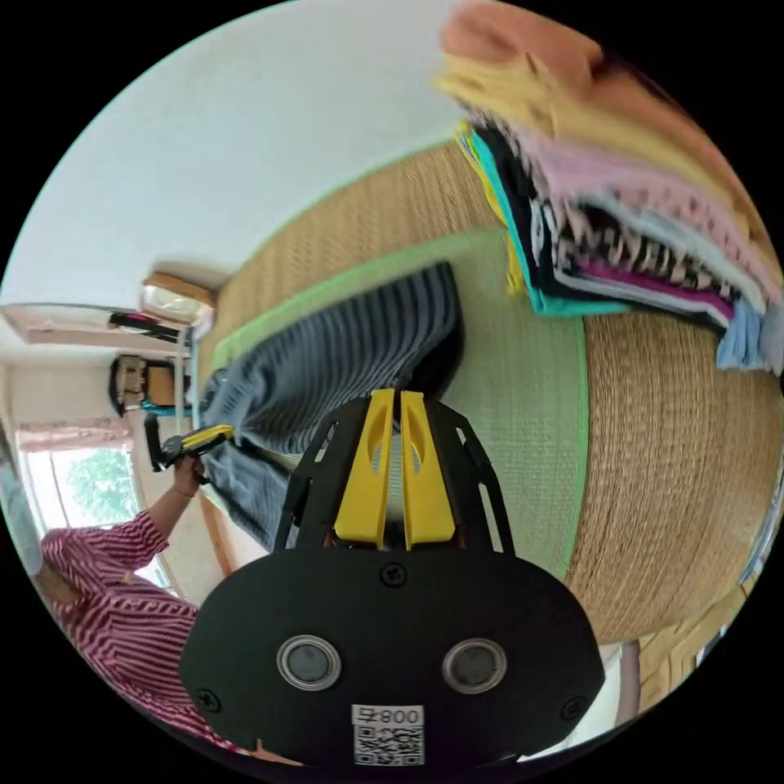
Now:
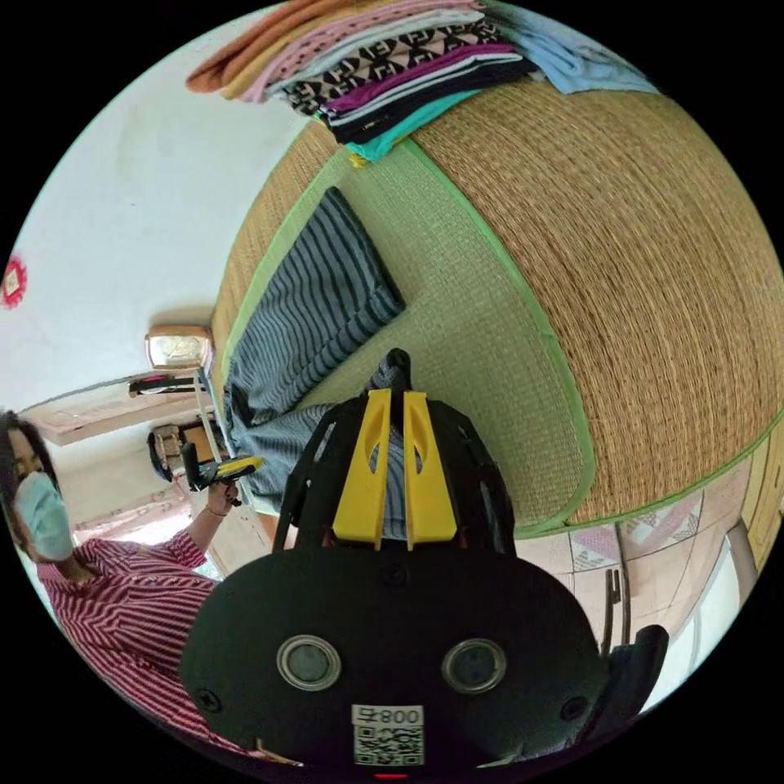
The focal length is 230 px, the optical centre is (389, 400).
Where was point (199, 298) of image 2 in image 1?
[215, 262]
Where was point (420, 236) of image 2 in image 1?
[529, 441]
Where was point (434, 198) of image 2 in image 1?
[563, 412]
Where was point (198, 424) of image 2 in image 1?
[168, 365]
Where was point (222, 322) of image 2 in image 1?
[235, 304]
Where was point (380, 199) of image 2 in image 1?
[513, 361]
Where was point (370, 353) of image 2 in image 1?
hidden
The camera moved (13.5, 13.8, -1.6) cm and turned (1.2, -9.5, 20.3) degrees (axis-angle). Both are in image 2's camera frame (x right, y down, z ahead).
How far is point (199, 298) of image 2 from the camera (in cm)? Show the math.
Same point in image 1: (215, 262)
Lens distortion: too large to triangulate
Estimated depth ≈ 54.0 cm
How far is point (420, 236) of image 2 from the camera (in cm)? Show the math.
Same point in image 1: (529, 441)
Lens distortion: too large to triangulate
Estimated depth ≈ 17.9 cm
